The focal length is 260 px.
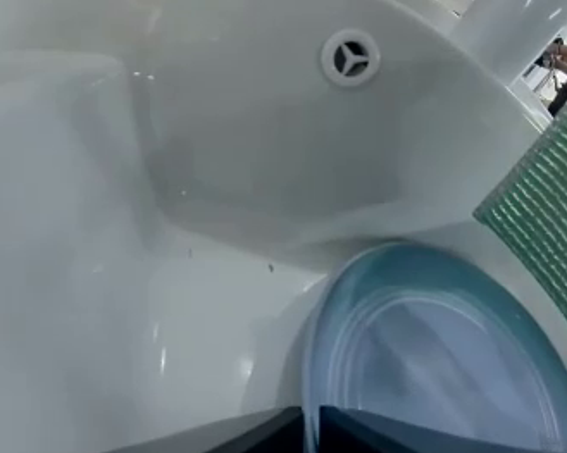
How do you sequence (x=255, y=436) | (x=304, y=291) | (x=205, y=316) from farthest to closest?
(x=304, y=291) > (x=205, y=316) > (x=255, y=436)

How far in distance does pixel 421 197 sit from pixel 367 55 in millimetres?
96

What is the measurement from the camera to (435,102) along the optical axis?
127 millimetres

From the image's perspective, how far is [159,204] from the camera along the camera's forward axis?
13.8cm

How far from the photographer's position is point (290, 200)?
0.157 meters

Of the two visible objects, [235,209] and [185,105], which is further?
[235,209]

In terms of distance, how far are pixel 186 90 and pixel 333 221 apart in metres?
0.112

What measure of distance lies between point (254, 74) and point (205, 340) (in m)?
0.132

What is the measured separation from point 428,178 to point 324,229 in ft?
0.250

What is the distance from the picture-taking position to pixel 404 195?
0.163 m

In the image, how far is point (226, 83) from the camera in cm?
11.7

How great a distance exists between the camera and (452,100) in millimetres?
126

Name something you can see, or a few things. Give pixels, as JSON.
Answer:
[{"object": "plate", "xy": [457, 362]}]

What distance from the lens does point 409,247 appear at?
0.178 metres

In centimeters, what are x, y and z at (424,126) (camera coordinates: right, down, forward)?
(7.8, -6.0, 13.6)

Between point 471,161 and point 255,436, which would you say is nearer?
point 255,436

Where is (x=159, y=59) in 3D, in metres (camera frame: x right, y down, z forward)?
(-0.055, -0.076, 0.105)

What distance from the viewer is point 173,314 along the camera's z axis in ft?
0.416
